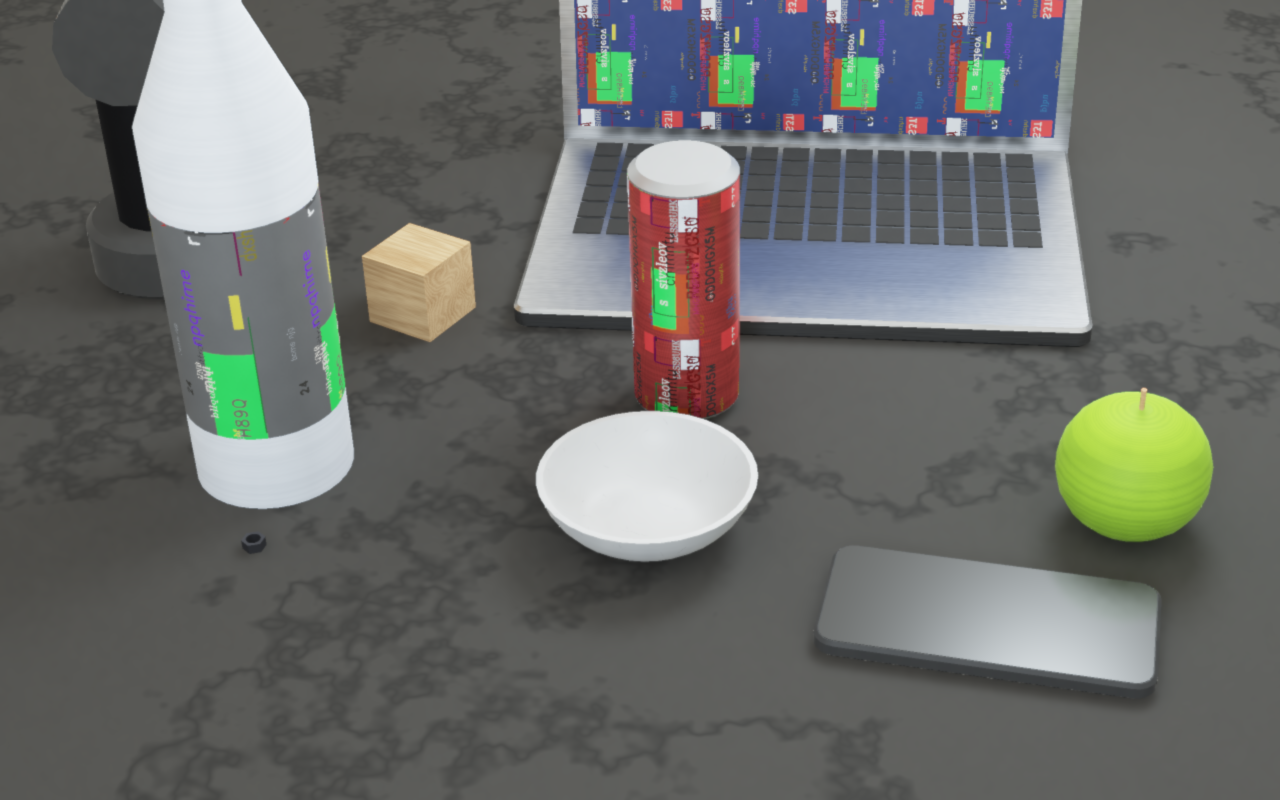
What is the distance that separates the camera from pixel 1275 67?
131.0cm

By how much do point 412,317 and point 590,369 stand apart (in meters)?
0.102

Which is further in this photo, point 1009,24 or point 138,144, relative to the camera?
point 1009,24

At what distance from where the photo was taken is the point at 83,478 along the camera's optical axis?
96.6cm

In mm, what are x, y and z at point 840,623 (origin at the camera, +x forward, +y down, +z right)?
(851, 96, 86)

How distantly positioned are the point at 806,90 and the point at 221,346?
17.64 inches

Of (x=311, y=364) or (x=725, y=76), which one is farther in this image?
(x=725, y=76)

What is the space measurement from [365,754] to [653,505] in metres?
0.196

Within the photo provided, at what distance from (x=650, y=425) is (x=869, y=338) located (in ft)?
0.523

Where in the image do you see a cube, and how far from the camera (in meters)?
[419,282], 1.040 meters

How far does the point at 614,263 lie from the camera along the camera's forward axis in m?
1.099

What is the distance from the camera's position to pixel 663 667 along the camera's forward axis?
84.3 centimetres

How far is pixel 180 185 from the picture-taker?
2.780ft

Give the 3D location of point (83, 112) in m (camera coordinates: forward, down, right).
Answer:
(1.301, -0.188, -0.364)

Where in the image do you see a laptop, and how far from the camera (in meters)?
[837, 160], 1.190 meters

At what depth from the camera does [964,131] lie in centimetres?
119.6

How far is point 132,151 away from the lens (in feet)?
3.503

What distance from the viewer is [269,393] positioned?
0.907 metres

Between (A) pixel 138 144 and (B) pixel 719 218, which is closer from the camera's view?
(A) pixel 138 144
